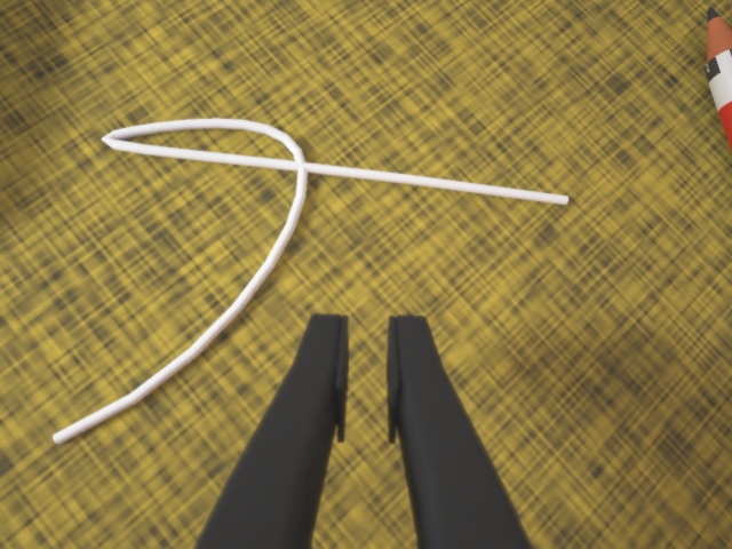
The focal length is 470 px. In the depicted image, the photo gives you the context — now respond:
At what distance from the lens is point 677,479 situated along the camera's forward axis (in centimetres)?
15.3

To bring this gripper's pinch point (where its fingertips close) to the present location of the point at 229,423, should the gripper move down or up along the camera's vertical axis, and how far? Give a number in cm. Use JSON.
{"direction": "down", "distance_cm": 2.8}

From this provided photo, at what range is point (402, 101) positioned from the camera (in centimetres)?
17.2

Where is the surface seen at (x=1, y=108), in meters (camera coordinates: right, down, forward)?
(-0.120, -0.055, 0.156)

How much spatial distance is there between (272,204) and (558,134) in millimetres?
108

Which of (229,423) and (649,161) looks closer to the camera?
(229,423)

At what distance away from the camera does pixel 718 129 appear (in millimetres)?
184

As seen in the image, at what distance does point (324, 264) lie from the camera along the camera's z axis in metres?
0.16

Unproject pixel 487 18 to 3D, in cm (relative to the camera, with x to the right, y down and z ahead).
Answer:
(4.7, -9.9, 18.4)

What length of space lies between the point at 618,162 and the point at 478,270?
0.07m

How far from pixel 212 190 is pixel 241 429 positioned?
0.255 feet

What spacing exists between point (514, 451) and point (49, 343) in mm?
147

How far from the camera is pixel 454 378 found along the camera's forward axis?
0.501 feet

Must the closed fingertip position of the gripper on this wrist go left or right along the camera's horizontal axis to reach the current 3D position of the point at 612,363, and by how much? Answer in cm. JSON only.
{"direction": "right", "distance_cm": 8.3}

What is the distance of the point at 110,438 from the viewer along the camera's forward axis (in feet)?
0.45

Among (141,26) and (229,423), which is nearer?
(229,423)

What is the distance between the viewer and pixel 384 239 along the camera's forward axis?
16.0 cm

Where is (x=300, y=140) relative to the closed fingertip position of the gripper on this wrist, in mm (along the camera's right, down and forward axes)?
(-23, -64, 49)

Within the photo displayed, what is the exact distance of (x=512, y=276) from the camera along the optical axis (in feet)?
0.53

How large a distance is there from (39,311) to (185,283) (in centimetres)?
4.3

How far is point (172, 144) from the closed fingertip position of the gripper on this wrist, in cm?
10.0

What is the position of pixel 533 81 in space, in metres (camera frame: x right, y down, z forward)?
(0.064, -0.073, 0.180)

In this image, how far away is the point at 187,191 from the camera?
15.7 centimetres
